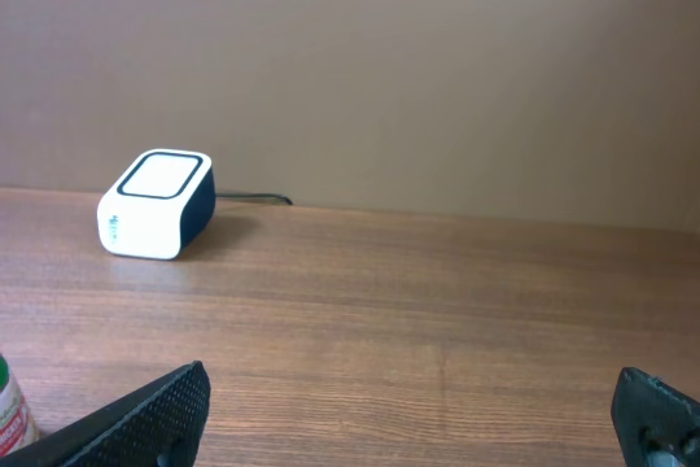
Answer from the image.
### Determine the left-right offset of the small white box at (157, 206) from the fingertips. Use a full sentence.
The horizontal offset in the image from the tool tip to the small white box at (157, 206) is 27.1 cm to the left.

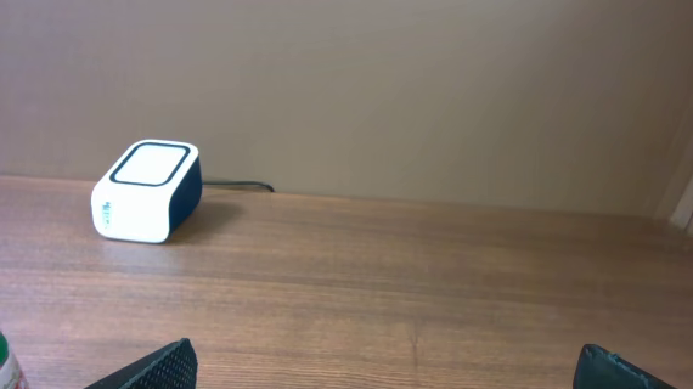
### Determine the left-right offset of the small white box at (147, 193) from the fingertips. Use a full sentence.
The horizontal offset in the image from the tool tip to the small white box at (147, 193) is 27.1 cm to the left.

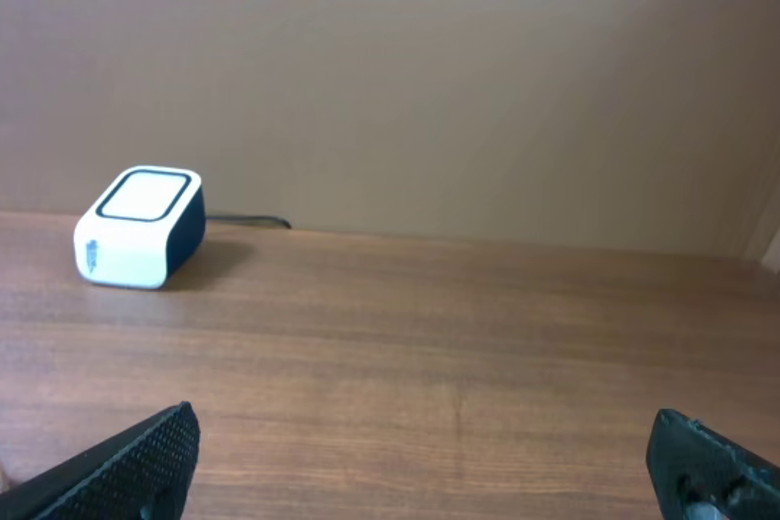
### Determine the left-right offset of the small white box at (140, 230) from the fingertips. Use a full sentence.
The horizontal offset in the image from the tool tip to the small white box at (140, 230) is 27.1 cm to the left.

